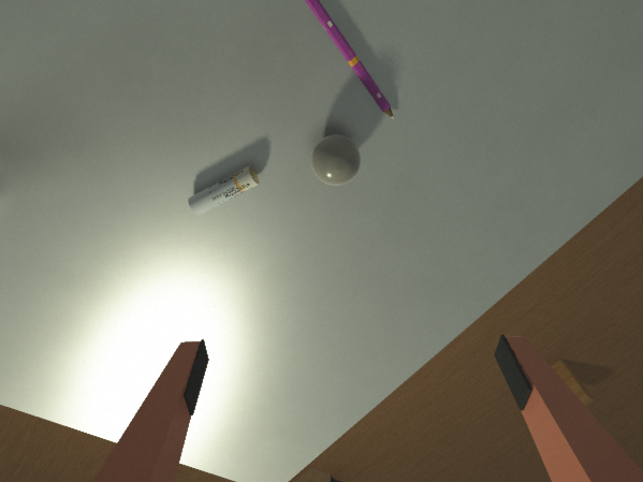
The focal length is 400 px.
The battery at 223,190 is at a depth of thirty-five centimetres.
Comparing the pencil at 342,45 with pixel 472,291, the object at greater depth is pixel 472,291.
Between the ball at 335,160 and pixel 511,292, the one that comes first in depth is the ball at 335,160.
